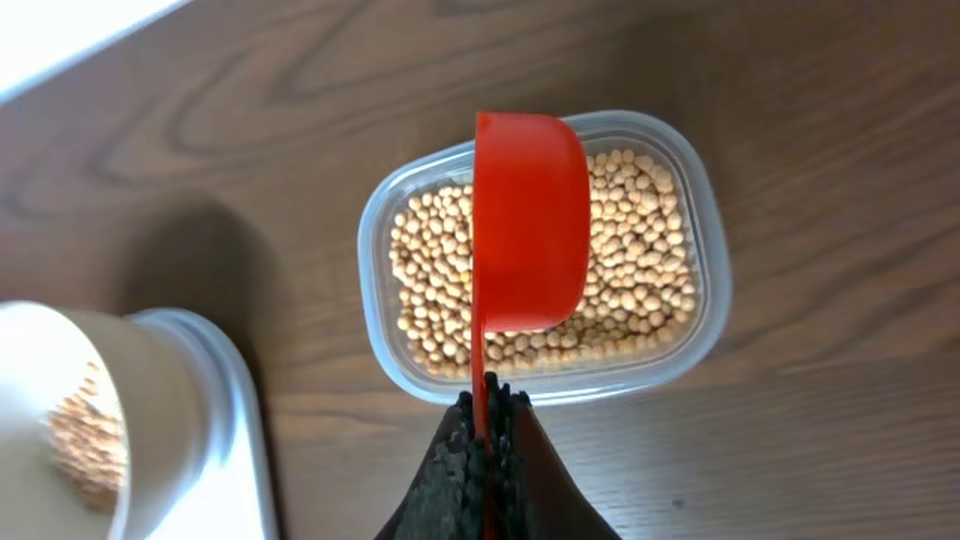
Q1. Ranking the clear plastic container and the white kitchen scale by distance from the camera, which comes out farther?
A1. Checking the clear plastic container against the white kitchen scale, the farther from the camera turns out to be the white kitchen scale.

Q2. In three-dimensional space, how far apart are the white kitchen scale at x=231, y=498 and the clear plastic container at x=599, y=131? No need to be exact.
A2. The white kitchen scale at x=231, y=498 and the clear plastic container at x=599, y=131 sit about 0.32 meters from each other.

